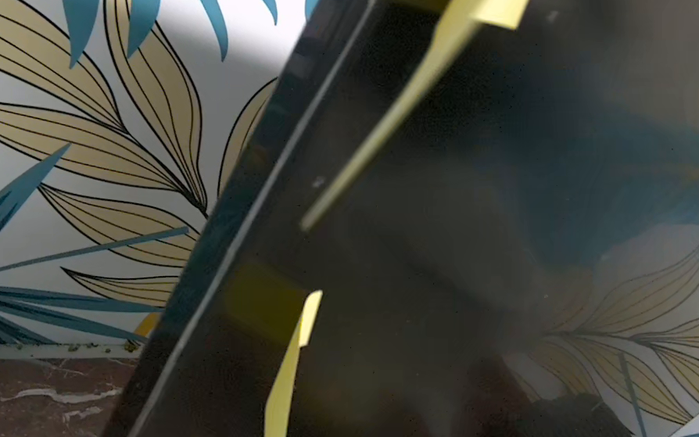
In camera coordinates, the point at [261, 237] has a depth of 10 cm.
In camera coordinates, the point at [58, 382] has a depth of 48 cm.
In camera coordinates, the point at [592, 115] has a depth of 13 cm.
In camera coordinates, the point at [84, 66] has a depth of 40 cm.
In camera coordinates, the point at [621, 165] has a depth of 16 cm.
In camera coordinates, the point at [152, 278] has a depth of 56 cm.
